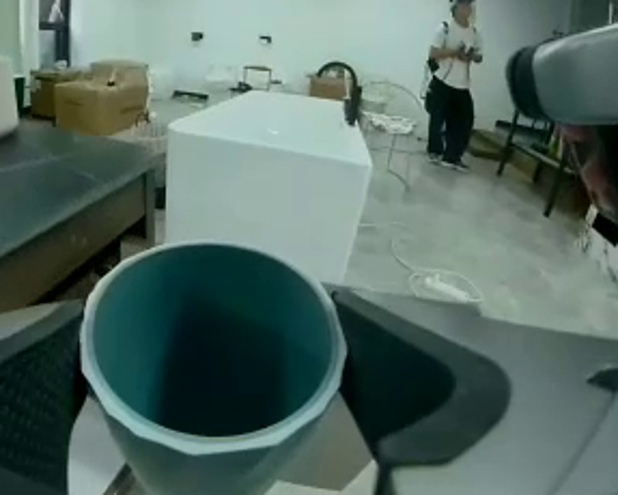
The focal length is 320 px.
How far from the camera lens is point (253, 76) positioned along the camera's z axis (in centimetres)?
352.9

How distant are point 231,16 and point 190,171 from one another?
4.238m

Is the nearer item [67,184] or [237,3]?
[67,184]

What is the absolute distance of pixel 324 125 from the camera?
145.5cm

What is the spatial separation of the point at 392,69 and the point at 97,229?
16.355 feet

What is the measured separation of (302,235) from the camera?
1.200 m

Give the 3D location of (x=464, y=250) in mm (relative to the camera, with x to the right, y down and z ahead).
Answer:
(872, 46, 1913)

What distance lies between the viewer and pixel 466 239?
2.034 meters

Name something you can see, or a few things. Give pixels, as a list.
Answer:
- cup [209,358]

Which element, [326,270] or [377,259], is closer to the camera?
[326,270]

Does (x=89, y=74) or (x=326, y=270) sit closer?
(x=326, y=270)

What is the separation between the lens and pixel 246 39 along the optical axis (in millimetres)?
4126

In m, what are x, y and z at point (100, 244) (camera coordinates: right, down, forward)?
(-0.178, 0.006, 0.249)

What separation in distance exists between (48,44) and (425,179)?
4646 millimetres

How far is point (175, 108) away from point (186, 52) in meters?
1.354

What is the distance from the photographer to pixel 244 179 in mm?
1110

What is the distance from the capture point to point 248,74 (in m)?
3.537

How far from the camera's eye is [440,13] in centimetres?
387.5
